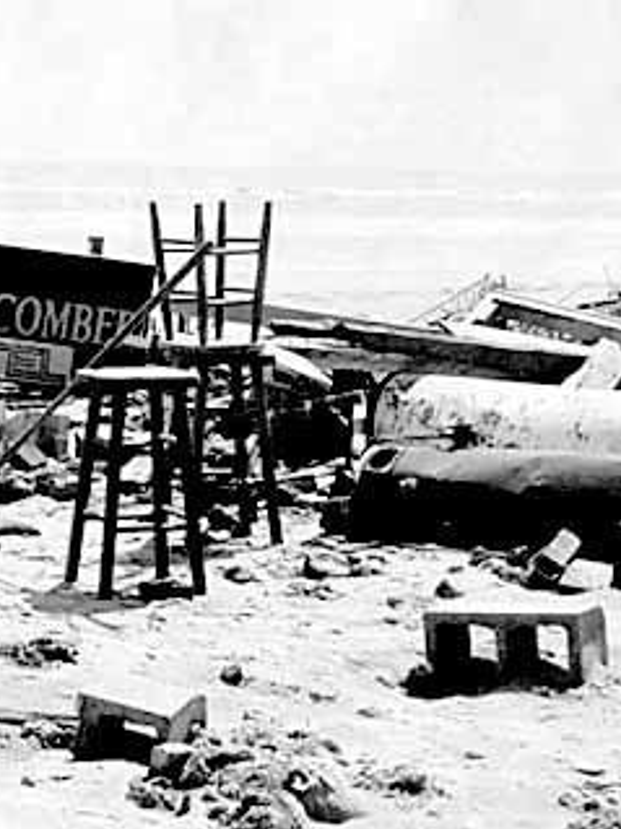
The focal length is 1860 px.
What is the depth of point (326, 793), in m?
6.164
